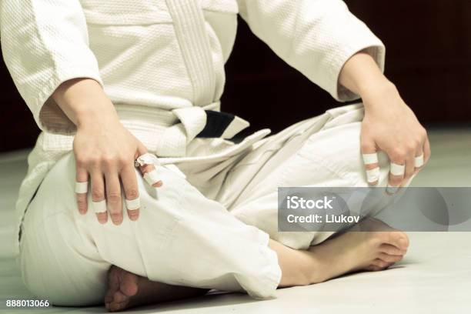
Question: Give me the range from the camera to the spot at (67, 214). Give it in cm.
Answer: 205 cm

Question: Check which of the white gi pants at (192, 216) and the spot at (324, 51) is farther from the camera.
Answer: The spot at (324, 51)

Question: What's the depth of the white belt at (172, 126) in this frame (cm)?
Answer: 230 cm

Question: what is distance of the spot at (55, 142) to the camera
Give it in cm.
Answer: 223 cm

